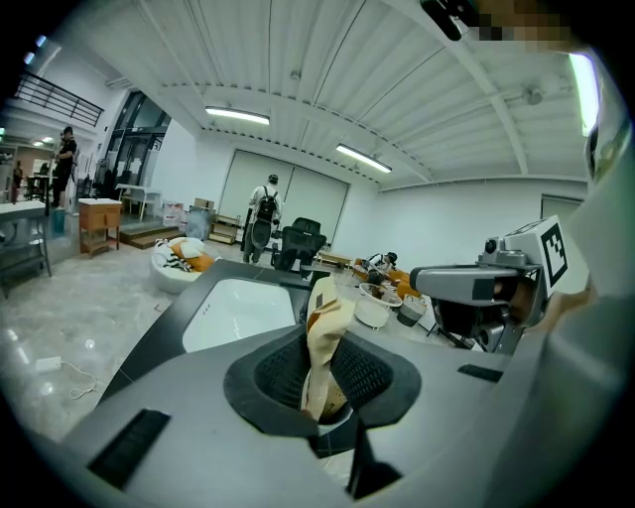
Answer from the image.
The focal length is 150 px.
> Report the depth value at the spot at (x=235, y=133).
326 cm
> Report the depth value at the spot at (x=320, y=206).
452 cm
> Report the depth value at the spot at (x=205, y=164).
331 cm
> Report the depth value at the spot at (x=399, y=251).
353 cm
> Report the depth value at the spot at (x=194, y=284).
47 cm
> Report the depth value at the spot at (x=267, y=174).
399 cm
